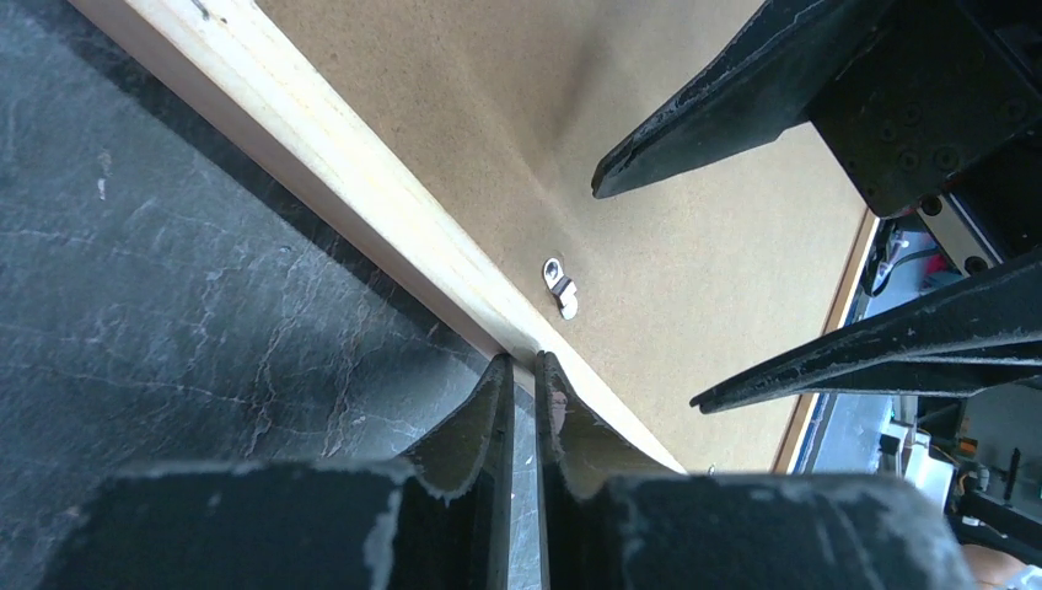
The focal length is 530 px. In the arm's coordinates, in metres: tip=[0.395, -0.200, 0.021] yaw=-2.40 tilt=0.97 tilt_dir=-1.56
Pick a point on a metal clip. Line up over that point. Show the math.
Metal clip: pixel (558, 283)
Spot straight below the gripper: (493, 353)
Gap right in the picture ≈ 0.021 m
Gap up in the picture ≈ 0.019 m
Picture right, in the arm's axes = (cos(yaw), sin(yaw)) = (cos(-2.40), sin(-2.40)) = (-0.737, -0.675)
Picture up, in the arm's axes = (-sin(yaw), cos(yaw)) = (0.675, -0.737)
Move = gap right × picture right + gap up × picture up = 0.021 × (-0.737, -0.675) + 0.019 × (0.675, -0.737) = (-0.003, -0.028) m
Target = tip + move = (0.395, -0.200) + (-0.003, -0.028) = (0.392, -0.228) m
Length of the move = √((-0.003)² + (-0.028)²) = 0.028 m
Already lined up (within 0.02 m)? 0.028 ≥ 0.02, so no
